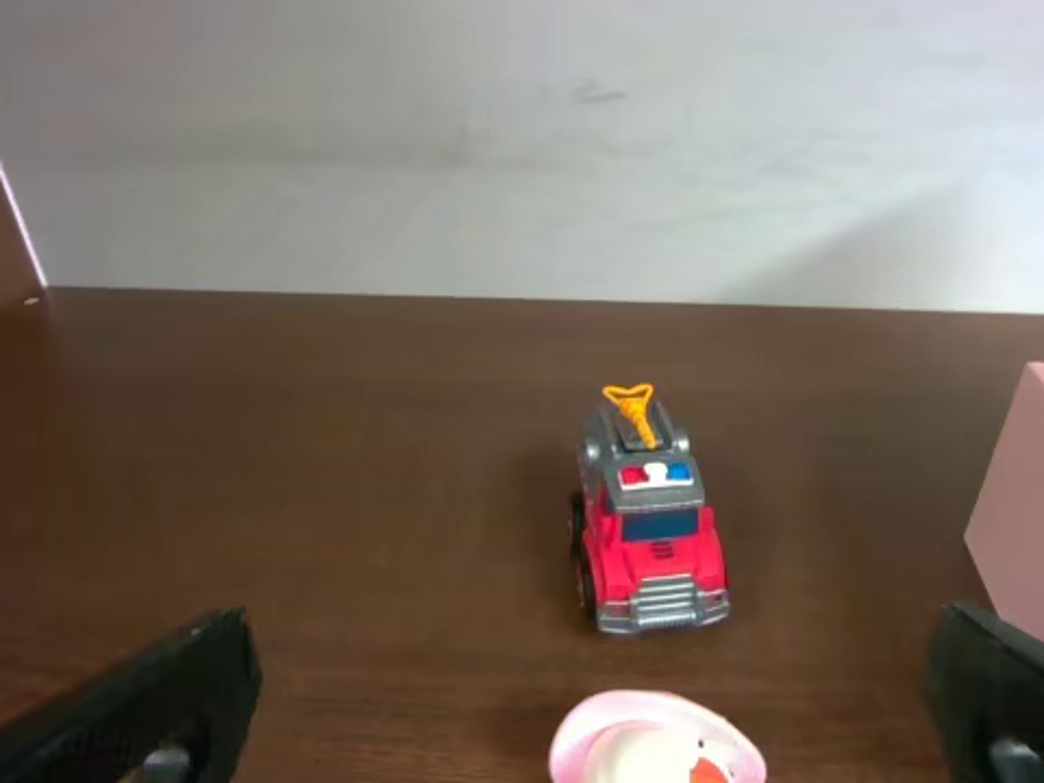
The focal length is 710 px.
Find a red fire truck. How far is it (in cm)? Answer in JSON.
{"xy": [644, 540], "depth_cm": 29.7}
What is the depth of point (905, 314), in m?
0.60
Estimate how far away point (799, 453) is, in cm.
42.4
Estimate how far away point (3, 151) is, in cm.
60.0
